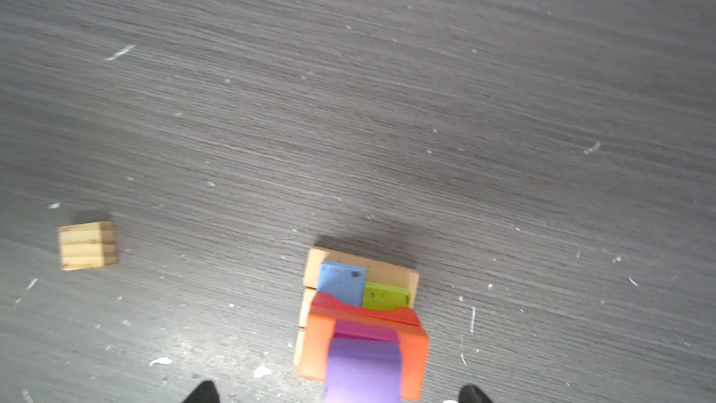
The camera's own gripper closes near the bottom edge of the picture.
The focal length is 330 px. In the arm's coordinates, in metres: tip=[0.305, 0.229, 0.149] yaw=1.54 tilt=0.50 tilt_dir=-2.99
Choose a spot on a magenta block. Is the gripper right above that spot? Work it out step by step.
Magenta block: pixel (364, 329)
Going straight down, the gripper lands at: (348, 342)
Error right in the picture ≈ 0.007 m
Error up in the picture ≈ 0.001 m
Picture right, in the arm's axes = (cos(yaw), sin(yaw)) = (cos(1.54), sin(1.54)) = (0.031, 1.000)
Picture up, in the arm's axes = (-sin(yaw), cos(yaw)) = (-1.000, 0.031)
Move = error right * picture right + error up * picture up = 0.007 * (0.031, 1.000) + 0.001 * (-1.000, 0.031) = (-0.001, 0.007) m
Target = tip + move = (0.305, 0.229) + (-0.001, 0.007) = (0.304, 0.236) m
Distance to move = sqrt((-0.001)^2 + 0.007^2) = 0.007 m
Lined up (within 0.02 m)? 0.007 < 0.02, so yes
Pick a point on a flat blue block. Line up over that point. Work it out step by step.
Flat blue block: pixel (341, 281)
Going straight down, the gripper lands at: (348, 342)
Error right in the picture ≈ -0.008 m
Error up in the picture ≈ 0.014 m
Picture right, in the arm's axes = (cos(yaw), sin(yaw)) = (cos(1.54), sin(1.54)) = (0.031, 1.000)
Picture up, in the arm's axes = (-sin(yaw), cos(yaw)) = (-1.000, 0.031)
Move = error right * picture right + error up * picture up = -0.008 * (0.031, 1.000) + 0.014 * (-1.000, 0.031) = (-0.014, -0.008) m
Target = tip + move = (0.305, 0.229) + (-0.014, -0.008) = (0.291, 0.221) m
Distance to move = sqrt((-0.014)^2 + (-0.008)^2) = 0.016 m
Lined up before moving (within 0.02 m)? 0.016 < 0.02, so yes
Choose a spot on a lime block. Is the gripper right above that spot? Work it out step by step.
Lime block: pixel (387, 297)
Going straight down, the gripper lands at: (348, 342)
Error right in the picture ≈ 0.020 m
Error up in the picture ≈ 0.005 m
Picture right, in the arm's axes = (cos(yaw), sin(yaw)) = (cos(1.54), sin(1.54)) = (0.031, 1.000)
Picture up, in the arm's axes = (-sin(yaw), cos(yaw)) = (-1.000, 0.031)
Move = error right * picture right + error up * picture up = 0.020 * (0.031, 1.000) + 0.005 * (-1.000, 0.031) = (-0.004, 0.020) m
Target = tip + move = (0.305, 0.229) + (-0.004, 0.020) = (0.301, 0.249) m
Distance to move = sqrt((-0.004)^2 + 0.020^2) = 0.02040 m
Lined up (within 0.02 m)? 0.02040 >= 0.02, so no
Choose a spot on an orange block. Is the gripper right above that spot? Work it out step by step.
Orange block: pixel (415, 360)
Going straight down, the gripper lands at: (348, 342)
Error right in the picture ≈ 0.031 m
Error up in the picture ≈ -0.014 m
Picture right, in the arm's axes = (cos(yaw), sin(yaw)) = (cos(1.54), sin(1.54)) = (0.031, 1.000)
Picture up, in the arm's axes = (-sin(yaw), cos(yaw)) = (-1.000, 0.031)
Move = error right * picture right + error up * picture up = 0.031 * (0.031, 1.000) + (-0.014) * (-1.000, 0.031) = (0.015, 0.031) m
Target = tip + move = (0.305, 0.229) + (0.015, 0.031) = (0.320, 0.260) m
Distance to move = sqrt(0.015^2 + 0.031^2) = 0.034 m
Lined up (within 0.02 m)? 0.034 >= 0.02, so no
